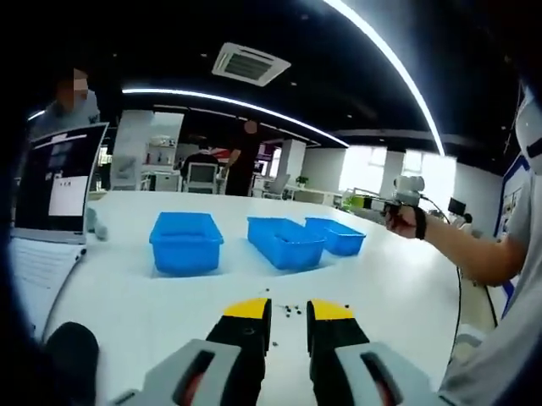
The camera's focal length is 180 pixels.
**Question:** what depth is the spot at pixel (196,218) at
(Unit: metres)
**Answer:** about 0.380 metres

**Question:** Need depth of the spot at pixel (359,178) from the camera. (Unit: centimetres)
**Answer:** about 477.9 centimetres

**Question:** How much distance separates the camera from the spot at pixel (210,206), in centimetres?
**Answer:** about 69.5 centimetres

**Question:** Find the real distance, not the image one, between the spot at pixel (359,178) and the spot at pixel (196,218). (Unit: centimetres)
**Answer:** about 515.0 centimetres

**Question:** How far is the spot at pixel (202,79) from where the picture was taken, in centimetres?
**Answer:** about 219.1 centimetres

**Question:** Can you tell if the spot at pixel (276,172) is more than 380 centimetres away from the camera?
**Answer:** yes

